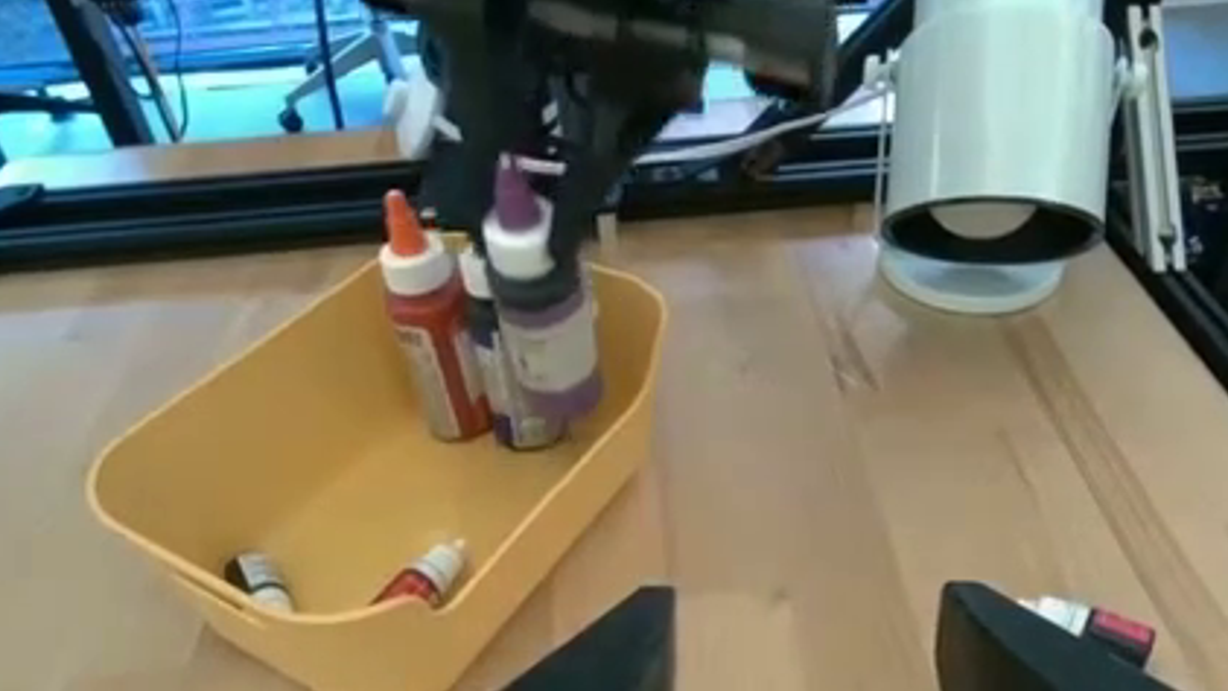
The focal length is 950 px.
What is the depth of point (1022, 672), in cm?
8.1
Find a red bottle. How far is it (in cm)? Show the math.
Pixel: (415, 263)
Edge pixels: (390, 323), (465, 307)
Span in pixels = sqrt((465 - 390)^2 + (323 - 307)^2) = 77 px
Physical span: about 3.1 cm
Depth = focal length * physical span / span in pixels = 950 * 3.1 / 77 = 38.2 cm
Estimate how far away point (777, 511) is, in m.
0.410
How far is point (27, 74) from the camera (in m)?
2.580
